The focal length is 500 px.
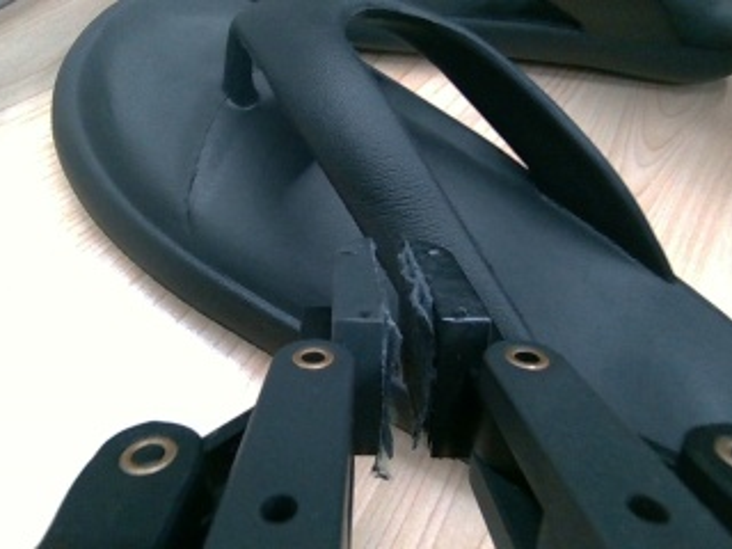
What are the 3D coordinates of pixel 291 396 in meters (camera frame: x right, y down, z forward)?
(-0.010, 0.016, 0.065)

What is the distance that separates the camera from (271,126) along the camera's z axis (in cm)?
17.3

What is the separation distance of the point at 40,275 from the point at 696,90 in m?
0.327

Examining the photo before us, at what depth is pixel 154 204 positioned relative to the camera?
0.150 m

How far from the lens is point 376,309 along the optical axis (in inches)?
3.22

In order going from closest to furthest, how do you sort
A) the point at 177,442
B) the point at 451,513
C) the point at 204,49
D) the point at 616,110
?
the point at 177,442 < the point at 451,513 < the point at 204,49 < the point at 616,110

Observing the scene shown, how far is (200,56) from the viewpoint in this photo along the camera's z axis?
17.7 centimetres

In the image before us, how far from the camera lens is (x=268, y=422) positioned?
0.199 ft

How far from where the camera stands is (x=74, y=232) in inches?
6.10

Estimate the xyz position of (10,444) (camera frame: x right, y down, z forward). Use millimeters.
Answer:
(-96, 46, 127)

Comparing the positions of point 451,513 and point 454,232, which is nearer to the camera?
point 454,232

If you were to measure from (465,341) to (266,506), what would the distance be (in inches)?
1.67

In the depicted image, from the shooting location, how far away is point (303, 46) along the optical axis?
133 millimetres

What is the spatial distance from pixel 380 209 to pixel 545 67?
188 millimetres

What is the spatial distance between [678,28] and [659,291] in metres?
0.153

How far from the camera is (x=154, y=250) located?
5.82 inches

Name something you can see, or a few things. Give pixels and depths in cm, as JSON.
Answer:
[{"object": "strap", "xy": [357, 126], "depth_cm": 12.8}]

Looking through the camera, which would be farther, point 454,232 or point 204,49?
point 204,49
